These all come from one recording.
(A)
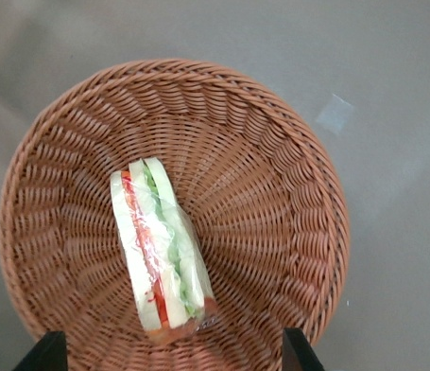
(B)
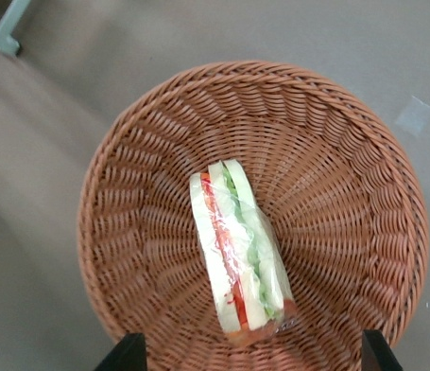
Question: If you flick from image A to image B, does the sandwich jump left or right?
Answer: Right.

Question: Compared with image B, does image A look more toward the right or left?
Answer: Right.

